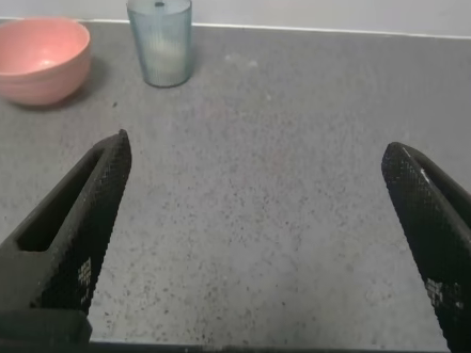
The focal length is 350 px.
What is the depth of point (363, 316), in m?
0.28
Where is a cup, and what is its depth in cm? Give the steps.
Position in the image: (160, 38)
Edge pixels: (135, 41), (191, 39)
Size in pixels = √((191 - 135)² + (41 - 39)²) = 56 px
True size ≈ 7.5 cm
Depth = focal length × true size / size in pixels = 350 × 7.5 / 56 = 46.9 cm
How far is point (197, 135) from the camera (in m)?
0.43
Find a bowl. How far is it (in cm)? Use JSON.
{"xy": [28, 60], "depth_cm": 48.5}
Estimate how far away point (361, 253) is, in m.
0.32
